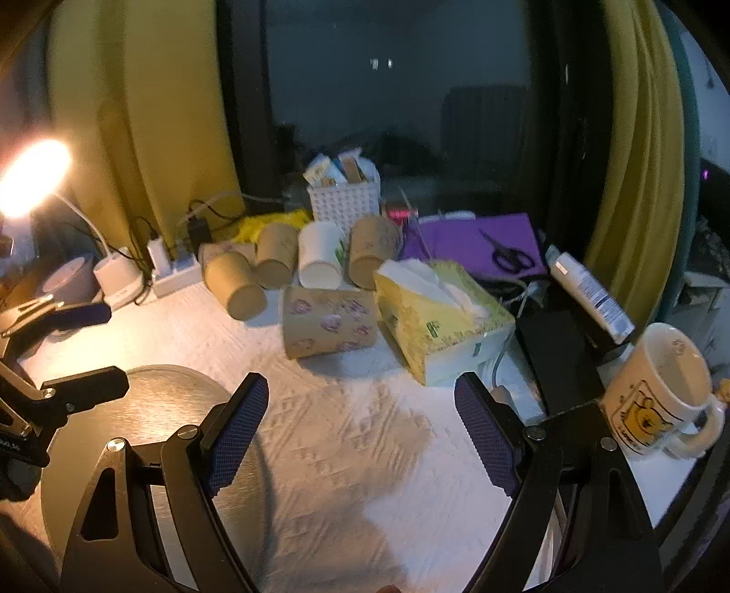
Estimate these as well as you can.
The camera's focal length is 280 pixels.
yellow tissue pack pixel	(x=438, y=315)
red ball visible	No
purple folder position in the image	(x=475, y=247)
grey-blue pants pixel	Not found
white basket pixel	(x=345, y=201)
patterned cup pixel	(x=329, y=322)
